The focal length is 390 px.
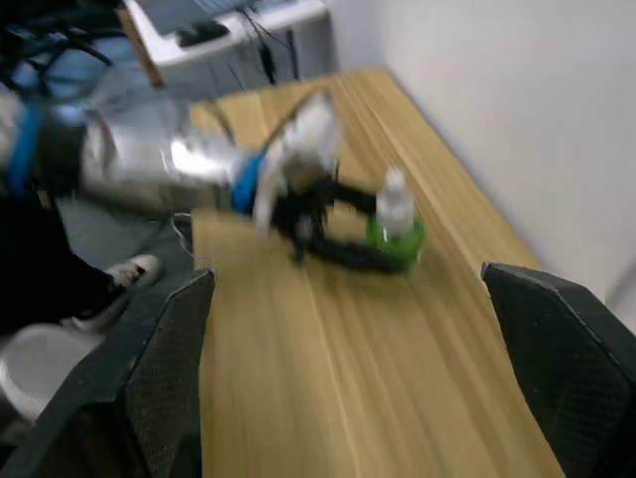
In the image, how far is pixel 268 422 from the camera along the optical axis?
27.6 centimetres

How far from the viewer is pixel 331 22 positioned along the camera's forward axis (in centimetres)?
82.7

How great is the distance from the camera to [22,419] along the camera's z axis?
315 mm

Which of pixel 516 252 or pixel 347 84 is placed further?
pixel 347 84

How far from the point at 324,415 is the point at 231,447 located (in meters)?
0.068

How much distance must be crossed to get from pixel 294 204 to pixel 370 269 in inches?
3.34

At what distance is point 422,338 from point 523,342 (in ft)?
0.754

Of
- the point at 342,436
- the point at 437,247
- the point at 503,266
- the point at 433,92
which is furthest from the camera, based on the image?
the point at 433,92

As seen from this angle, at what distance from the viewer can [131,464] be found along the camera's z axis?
0.201 ft

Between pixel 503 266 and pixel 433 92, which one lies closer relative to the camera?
pixel 503 266

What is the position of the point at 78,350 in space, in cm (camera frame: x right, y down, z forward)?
(-22.6, 10.5, 36.1)

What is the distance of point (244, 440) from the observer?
269mm

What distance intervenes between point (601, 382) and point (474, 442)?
22.9 centimetres

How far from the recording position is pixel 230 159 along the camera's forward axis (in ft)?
1.066

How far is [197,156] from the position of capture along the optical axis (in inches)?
12.66

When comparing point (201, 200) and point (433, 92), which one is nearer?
point (201, 200)

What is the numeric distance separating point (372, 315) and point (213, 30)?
0.704m

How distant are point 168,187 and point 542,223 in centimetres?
32.8

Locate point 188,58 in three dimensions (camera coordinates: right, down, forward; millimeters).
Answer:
(-252, -351, 748)

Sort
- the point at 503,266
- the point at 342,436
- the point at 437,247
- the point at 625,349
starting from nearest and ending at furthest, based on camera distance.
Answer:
the point at 625,349 < the point at 503,266 < the point at 342,436 < the point at 437,247

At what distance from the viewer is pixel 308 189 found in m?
0.314

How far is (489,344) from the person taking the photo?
0.295 m

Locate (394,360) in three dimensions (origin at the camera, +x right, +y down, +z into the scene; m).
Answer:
(0.058, 0.093, 0.295)
